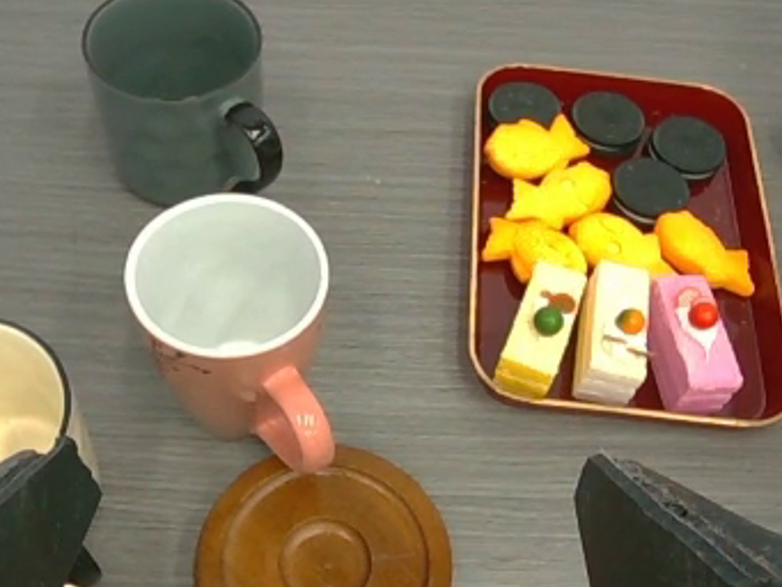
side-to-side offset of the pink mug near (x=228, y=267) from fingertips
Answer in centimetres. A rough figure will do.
left by 5
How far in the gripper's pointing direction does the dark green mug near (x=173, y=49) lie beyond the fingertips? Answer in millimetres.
371
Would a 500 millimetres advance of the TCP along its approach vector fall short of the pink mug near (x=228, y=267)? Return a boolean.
false
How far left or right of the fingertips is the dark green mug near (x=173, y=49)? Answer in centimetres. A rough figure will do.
left by 9
